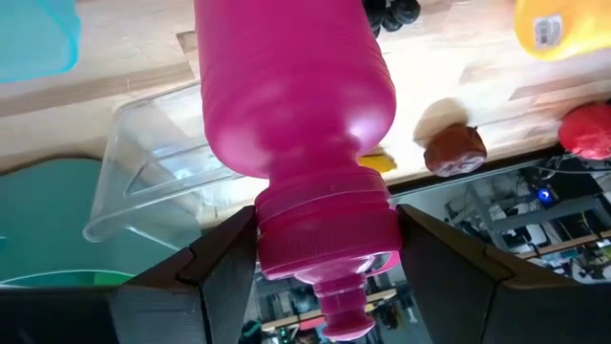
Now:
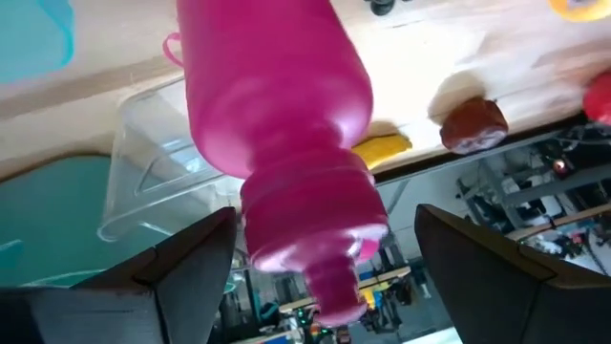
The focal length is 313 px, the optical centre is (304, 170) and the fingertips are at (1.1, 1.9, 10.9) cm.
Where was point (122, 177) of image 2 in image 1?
[111, 179]
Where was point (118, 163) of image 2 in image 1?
[109, 166]
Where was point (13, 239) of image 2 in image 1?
[1, 235]
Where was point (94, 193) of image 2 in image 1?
[82, 194]
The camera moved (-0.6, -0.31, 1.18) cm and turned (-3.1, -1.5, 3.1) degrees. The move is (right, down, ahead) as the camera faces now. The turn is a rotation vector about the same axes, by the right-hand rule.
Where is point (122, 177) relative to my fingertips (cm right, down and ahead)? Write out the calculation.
In image 1: (111, 179)
Lens distortion: small
Corrected for the turn = (111, 179) rotated by (3.1, 1.5, -3.1) degrees = (123, 172)
Parallax in y = 172 - 177 = -5 px, too small to triangulate
Depth: about 21.9 cm
Right of the camera: about -12.9 cm
Down from the camera: about 0.5 cm
Offset = (right, down, depth) - fingertips = (-12.9, 0.5, 21.9) - (1.1, 1.9, 10.9) = (-14.0, -1.4, 11.0) cm
Would closing now pinch that exact spot? no
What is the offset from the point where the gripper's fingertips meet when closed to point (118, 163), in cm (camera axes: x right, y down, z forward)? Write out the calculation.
In image 1: (109, 166)
Lens distortion: small
Corrected for the turn = (109, 166) rotated by (3.1, 1.5, -3.1) degrees = (120, 159)
Parallax in y = 159 - 163 = -4 px, too small to triangulate
Depth: about 22.7 cm
Right of the camera = (x - centre x) * depth / focal length = (118 - 304) * 22.7 / 313 = -13.5 cm
Down from the camera = (y - centre y) * depth / focal length = (163 - 170) * 22.7 / 313 = -0.5 cm
Offset = (right, down, depth) - fingertips = (-13.5, -0.5, 22.7) - (1.1, 1.9, 10.9) = (-14.6, -2.4, 11.8) cm
Would closing now pinch that exact spot? no
